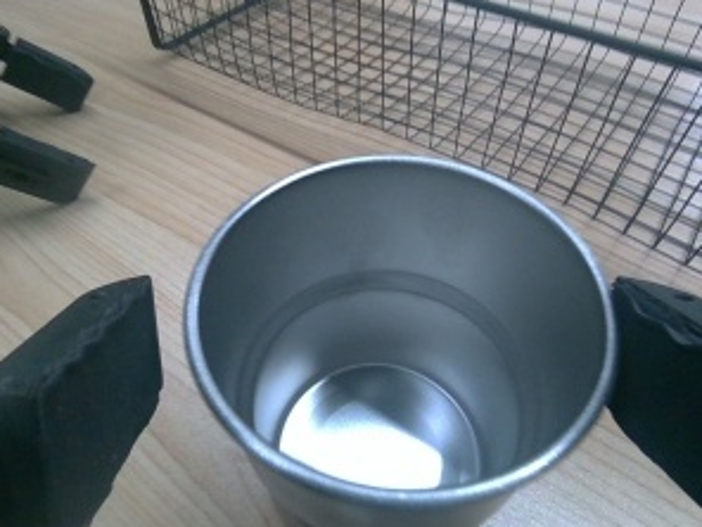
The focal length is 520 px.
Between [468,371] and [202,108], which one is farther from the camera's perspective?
[202,108]

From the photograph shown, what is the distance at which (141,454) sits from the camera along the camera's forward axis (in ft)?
0.523

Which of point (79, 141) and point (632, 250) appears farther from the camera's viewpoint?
point (79, 141)

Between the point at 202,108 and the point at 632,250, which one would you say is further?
the point at 202,108

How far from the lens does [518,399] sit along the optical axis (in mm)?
121

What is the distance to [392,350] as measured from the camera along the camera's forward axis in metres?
0.161

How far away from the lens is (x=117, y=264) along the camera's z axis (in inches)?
8.28

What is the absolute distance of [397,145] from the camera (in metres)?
0.261

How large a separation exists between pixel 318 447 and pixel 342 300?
4.4cm

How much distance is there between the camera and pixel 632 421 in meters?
0.081

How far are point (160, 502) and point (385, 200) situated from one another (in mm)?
110

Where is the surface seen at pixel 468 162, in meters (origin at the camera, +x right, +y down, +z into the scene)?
(0.056, -0.048, 0.250)

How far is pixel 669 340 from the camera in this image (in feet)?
0.239

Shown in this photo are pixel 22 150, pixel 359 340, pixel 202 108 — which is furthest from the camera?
pixel 202 108

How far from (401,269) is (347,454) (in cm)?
5.6

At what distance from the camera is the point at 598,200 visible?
0.232m

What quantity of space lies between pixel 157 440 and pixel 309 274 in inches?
3.06

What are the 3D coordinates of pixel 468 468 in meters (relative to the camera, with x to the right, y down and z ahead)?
(0.033, 0.058, 0.145)

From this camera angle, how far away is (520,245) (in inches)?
4.74

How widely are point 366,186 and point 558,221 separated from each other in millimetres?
45

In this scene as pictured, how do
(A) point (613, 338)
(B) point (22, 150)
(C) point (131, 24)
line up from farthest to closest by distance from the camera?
(C) point (131, 24), (B) point (22, 150), (A) point (613, 338)

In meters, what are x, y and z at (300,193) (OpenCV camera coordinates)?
(-0.012, -0.017, 0.122)

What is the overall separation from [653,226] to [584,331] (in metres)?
0.161
